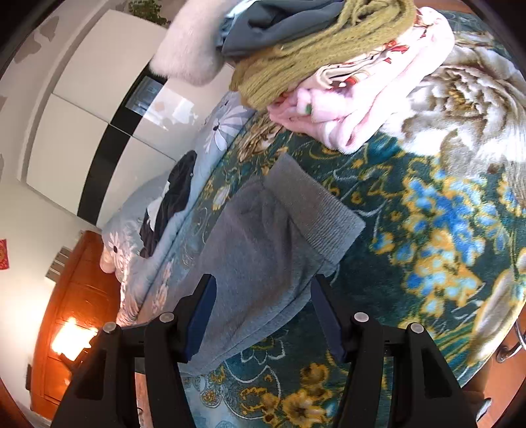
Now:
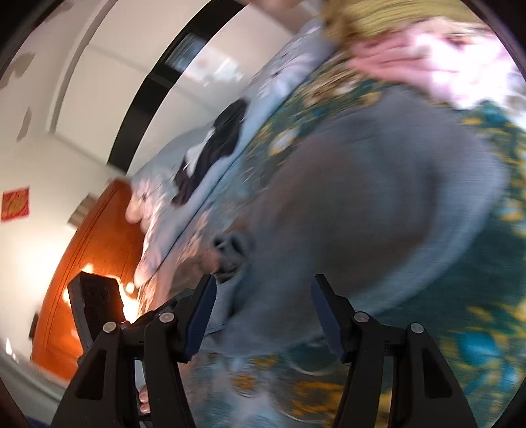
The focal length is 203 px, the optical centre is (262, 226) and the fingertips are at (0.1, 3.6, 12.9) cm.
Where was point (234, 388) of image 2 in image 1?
[205, 403]
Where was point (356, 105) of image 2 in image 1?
[271, 162]
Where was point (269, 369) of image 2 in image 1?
[222, 383]
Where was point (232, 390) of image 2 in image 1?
[203, 405]
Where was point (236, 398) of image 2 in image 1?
[207, 411]
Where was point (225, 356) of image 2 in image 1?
[195, 378]
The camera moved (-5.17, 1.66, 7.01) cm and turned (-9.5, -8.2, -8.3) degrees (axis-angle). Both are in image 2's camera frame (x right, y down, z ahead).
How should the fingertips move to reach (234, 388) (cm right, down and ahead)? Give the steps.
In image 1: (205, 403)
Lens distortion: too large to triangulate
Estimated depth ≈ 17.6 cm
Right of the camera ≈ -3.1 cm
Down from the camera ≈ 18.6 cm
Offset = (right, down, depth) − fingertips = (-3.1, 18.6, 17.6) − (0.1, 3.6, 12.9) = (-3.2, 15.0, 4.7) cm
Between the fingers? no
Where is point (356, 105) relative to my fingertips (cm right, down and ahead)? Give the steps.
In image 1: (271, 162)
Lens distortion: too large to triangulate
Estimated depth ≈ 21.6 cm
Right of the camera ≈ 12.7 cm
Down from the camera ≈ -16.4 cm
Offset = (right, down, depth) − fingertips = (12.7, -16.4, 21.6) − (0.1, 3.6, 12.9) = (12.6, -20.0, 8.7) cm
Between the fingers? no
